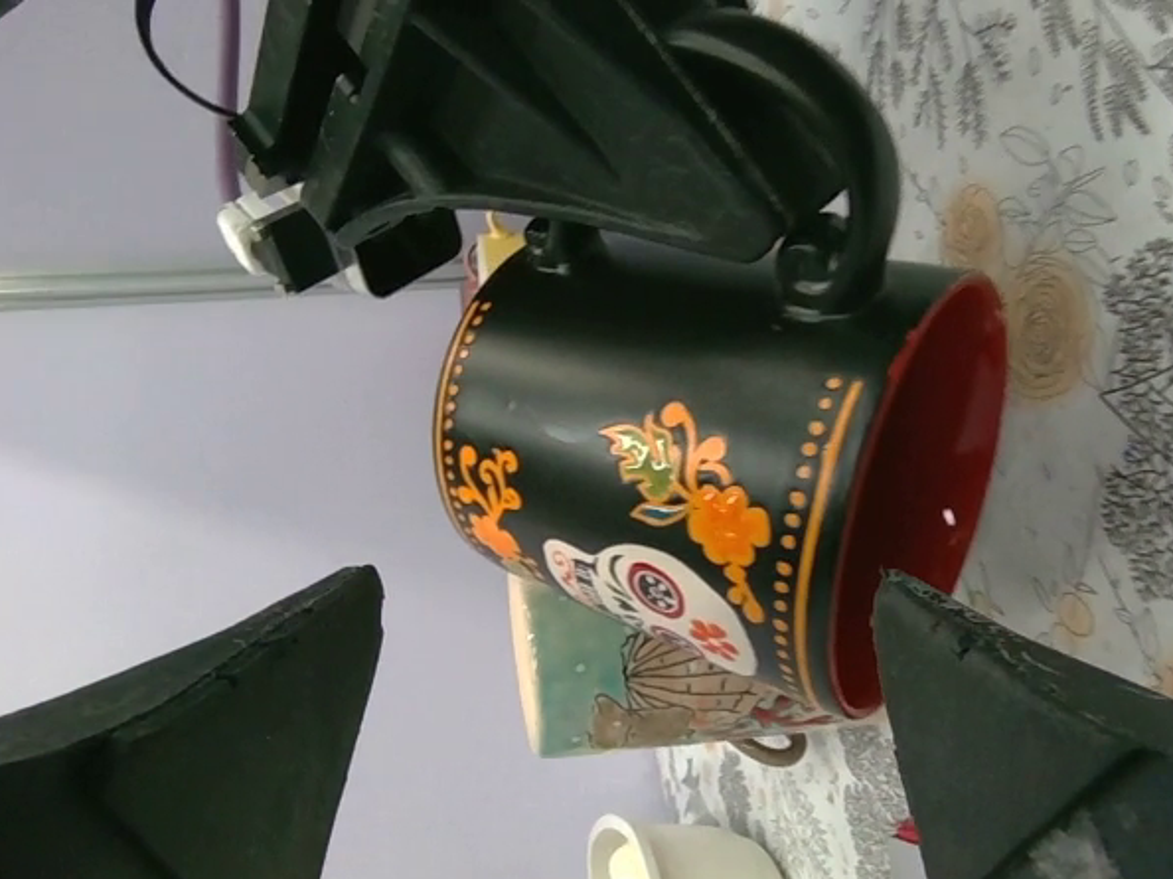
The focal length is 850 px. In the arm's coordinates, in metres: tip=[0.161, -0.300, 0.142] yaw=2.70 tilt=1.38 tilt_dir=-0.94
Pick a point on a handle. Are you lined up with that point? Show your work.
Handle: pixel (830, 257)
Spot straight below the gripper: (809, 569)
Offset right in the picture ≈ -0.022 m, ignoring height (the point only appears right of the landing spot because of the viewpoint)
Offset up in the picture ≈ 0.054 m
Picture right, in the arm's axes = (cos(yaw), sin(yaw)) = (cos(2.70), sin(2.70)) = (-0.904, 0.427)
Picture up, in the arm's axes = (-sin(yaw), cos(yaw)) = (-0.427, -0.904)
Move = offset right × picture right + offset up × picture up = -0.022 × (-0.904, 0.427) + 0.054 × (-0.427, -0.904) = (-0.003, -0.058) m
Goal = tip + move = (0.161, -0.300) + (-0.003, -0.058) = (0.158, -0.358) m
Length of the move = √((-0.003)² + (-0.058)²) = 0.058 m
Lined up (within 0.02 m)? 0.058 ≥ 0.02, so no
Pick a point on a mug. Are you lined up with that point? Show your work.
Mug: pixel (621, 686)
Spot straight below the gripper: (809, 569)
Offset right in the picture ≈ -0.096 m
Offset up in the picture ≈ -0.090 m
Picture right, in the arm's axes = (cos(yaw), sin(yaw)) = (cos(2.70), sin(2.70)) = (-0.904, 0.427)
Picture up, in the arm's axes = (-sin(yaw), cos(yaw)) = (-0.427, -0.904)
Move = offset right × picture right + offset up × picture up = -0.096 × (-0.904, 0.427) + (-0.090) × (-0.427, -0.904) = (0.125, 0.040) m
Goal = tip + move = (0.161, -0.300) + (0.125, 0.040) = (0.286, -0.260) m
Length of the move = √(0.125² + 0.040²) = 0.131 m
Lined up (within 0.02 m)? 0.131 ≥ 0.02, so no
